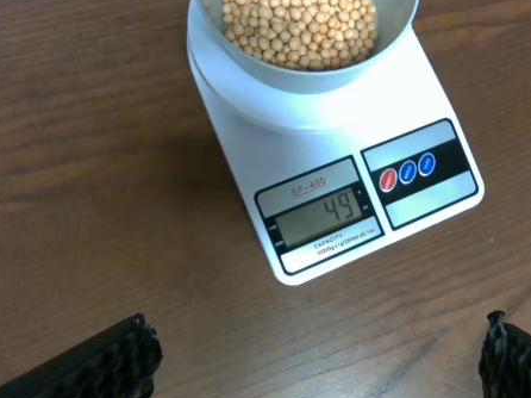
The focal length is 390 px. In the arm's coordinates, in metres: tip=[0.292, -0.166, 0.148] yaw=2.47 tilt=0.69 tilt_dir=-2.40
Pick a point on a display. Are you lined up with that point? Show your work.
Display: at (329, 212)
Going straight down, the gripper lands at: (291, 316)
Offset right in the picture ≈ 0.021 m
Offset up in the picture ≈ 0.063 m
Picture right, in the arm's axes = (cos(yaw), sin(yaw)) = (cos(2.47), sin(2.47)) = (-0.783, 0.622)
Picture up, in the arm's axes = (-sin(yaw), cos(yaw)) = (-0.622, -0.783)
Move = offset right × picture right + offset up × picture up = 0.021 × (-0.783, 0.622) + 0.063 × (-0.622, -0.783) = (-0.056, -0.036) m
Target = tip + move = (0.292, -0.166) + (-0.056, -0.036) = (0.236, -0.202) m
Distance to move = √((-0.056)² + (-0.036)²) = 0.067 m
Lined up (within 0.02 m)? 0.067 ≥ 0.02, so no
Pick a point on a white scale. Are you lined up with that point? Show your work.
White scale: at (350, 159)
Going straight down, the gripper lands at: (291, 316)
Offset right in the picture ≈ 0.035 m
Offset up in the picture ≈ 0.098 m
Picture right, in the arm's axes = (cos(yaw), sin(yaw)) = (cos(2.47), sin(2.47)) = (-0.783, 0.622)
Picture up, in the arm's axes = (-sin(yaw), cos(yaw)) = (-0.622, -0.783)
Move = offset right × picture right + offset up × picture up = 0.035 × (-0.783, 0.622) + 0.098 × (-0.622, -0.783) = (-0.088, -0.055) m
Target = tip + move = (0.292, -0.166) + (-0.088, -0.055) = (0.204, -0.221) m
Distance to move = √((-0.088)² + (-0.055)²) = 0.104 m
Lined up (within 0.02 m)? 0.104 ≥ 0.02, so no
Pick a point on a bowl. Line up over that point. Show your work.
Bowl: at (274, 76)
Going straight down, the gripper lands at: (291, 316)
Offset right in the picture ≈ -0.015 m
Offset up in the picture ≈ 0.121 m
Picture right, in the arm's axes = (cos(yaw), sin(yaw)) = (cos(2.47), sin(2.47)) = (-0.783, 0.622)
Picture up, in the arm's axes = (-sin(yaw), cos(yaw)) = (-0.622, -0.783)
Move = offset right × picture right + offset up × picture up = -0.015 × (-0.783, 0.622) + 0.121 × (-0.622, -0.783) = (-0.064, -0.104) m
Target = tip + move = (0.292, -0.166) + (-0.064, -0.104) = (0.228, -0.270) m
Distance to move = √((-0.064)² + (-0.104)²) = 0.122 m
Lined up before moving (within 0.02 m)? 0.122 ≥ 0.02, so no
